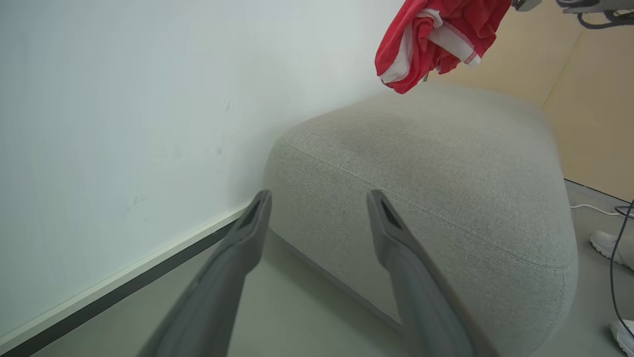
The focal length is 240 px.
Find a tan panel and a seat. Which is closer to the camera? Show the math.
Tan panel: pixel (569, 99), depth ~ 108.6 cm
Seat: pixel (446, 174), depth ~ 38.0 cm
Compare the depths: 38.0 < 108.6
Answer: seat
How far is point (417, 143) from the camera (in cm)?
44.4
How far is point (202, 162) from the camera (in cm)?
50.4
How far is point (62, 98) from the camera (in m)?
0.30
